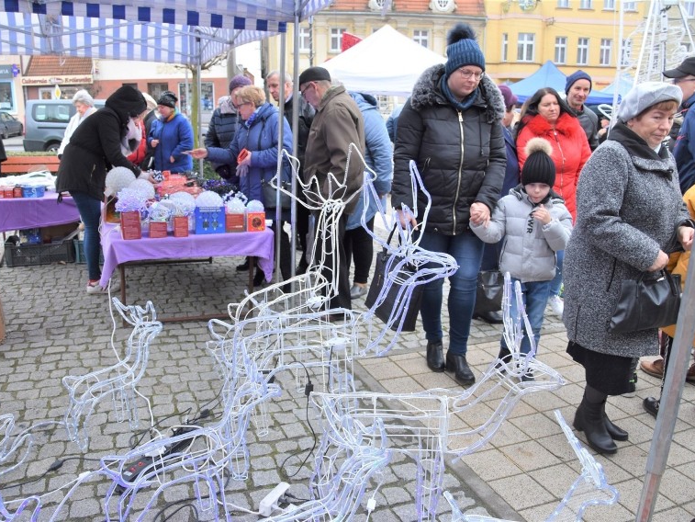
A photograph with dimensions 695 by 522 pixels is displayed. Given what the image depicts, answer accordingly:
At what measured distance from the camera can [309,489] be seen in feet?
8.16

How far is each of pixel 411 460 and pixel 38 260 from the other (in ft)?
16.7

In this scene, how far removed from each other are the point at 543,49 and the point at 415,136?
39485 mm

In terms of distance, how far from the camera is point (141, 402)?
3350 millimetres

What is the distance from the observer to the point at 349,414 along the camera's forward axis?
208 cm

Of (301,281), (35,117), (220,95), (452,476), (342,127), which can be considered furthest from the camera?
(220,95)

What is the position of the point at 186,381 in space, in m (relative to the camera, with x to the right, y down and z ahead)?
(-0.99, 0.75, 3.64)

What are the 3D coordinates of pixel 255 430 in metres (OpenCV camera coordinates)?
(-0.48, 0.88, 3.06)

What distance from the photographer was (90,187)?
16.5ft

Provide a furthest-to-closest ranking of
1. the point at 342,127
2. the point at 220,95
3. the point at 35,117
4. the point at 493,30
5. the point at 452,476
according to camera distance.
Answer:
1. the point at 493,30
2. the point at 220,95
3. the point at 35,117
4. the point at 342,127
5. the point at 452,476

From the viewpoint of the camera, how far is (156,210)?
14.3 feet

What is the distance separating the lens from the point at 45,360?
154 inches

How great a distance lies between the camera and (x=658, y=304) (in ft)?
8.54

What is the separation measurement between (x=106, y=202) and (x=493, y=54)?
3724cm

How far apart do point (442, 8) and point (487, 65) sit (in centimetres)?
451

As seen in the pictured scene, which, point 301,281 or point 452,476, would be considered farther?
point 301,281

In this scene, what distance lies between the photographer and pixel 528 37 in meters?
38.3

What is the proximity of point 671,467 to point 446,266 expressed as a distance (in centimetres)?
158

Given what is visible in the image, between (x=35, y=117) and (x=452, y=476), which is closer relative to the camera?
(x=452, y=476)

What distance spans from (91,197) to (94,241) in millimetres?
397

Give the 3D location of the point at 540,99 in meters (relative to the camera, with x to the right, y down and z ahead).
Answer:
(1.45, -1.22, 4.49)

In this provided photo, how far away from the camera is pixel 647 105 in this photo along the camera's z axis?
8.54 ft

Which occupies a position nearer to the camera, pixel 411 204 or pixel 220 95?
pixel 411 204
